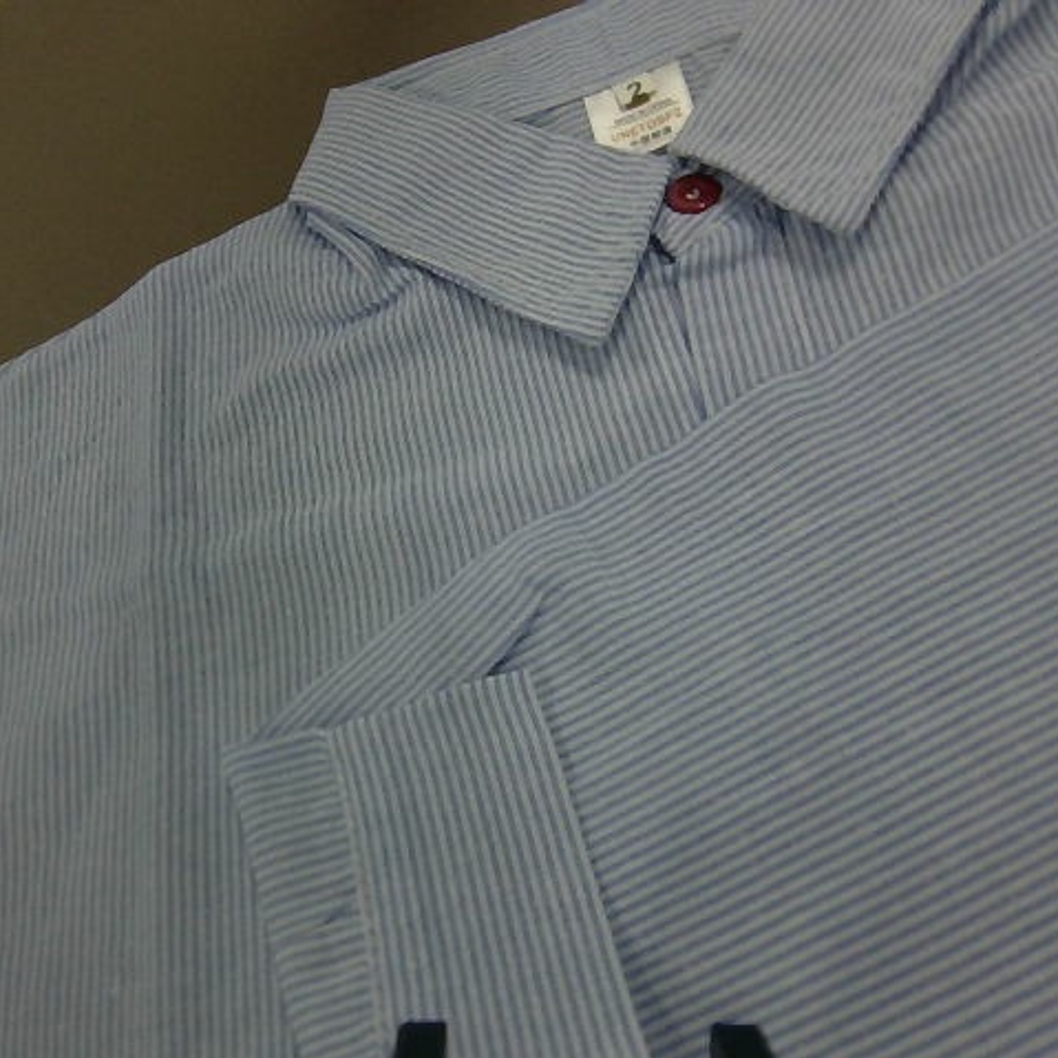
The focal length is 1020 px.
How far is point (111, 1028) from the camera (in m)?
0.20
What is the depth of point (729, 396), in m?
0.22
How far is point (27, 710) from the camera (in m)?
0.24
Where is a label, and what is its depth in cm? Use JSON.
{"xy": [637, 115], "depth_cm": 26.3}
